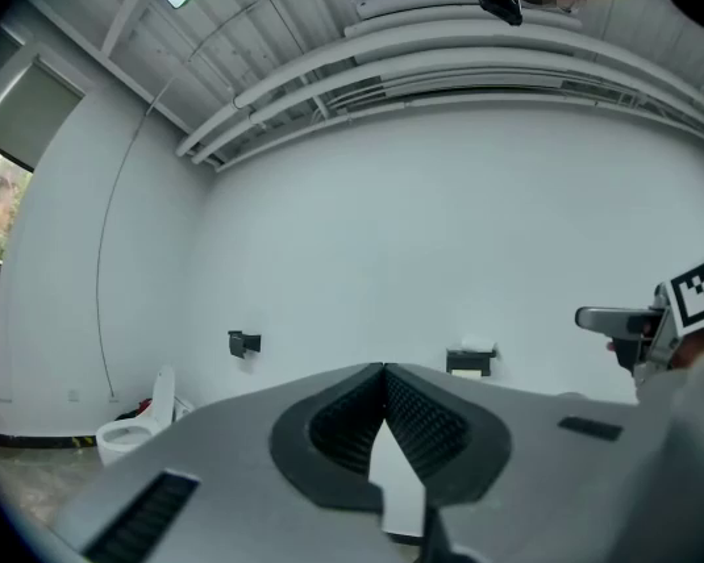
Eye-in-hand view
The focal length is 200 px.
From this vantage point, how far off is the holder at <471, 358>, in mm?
557

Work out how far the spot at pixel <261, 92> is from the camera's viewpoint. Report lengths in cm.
92

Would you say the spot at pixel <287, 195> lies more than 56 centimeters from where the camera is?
yes

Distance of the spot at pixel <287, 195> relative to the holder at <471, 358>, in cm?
134

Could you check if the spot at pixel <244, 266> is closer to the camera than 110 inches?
yes

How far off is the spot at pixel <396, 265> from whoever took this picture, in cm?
82

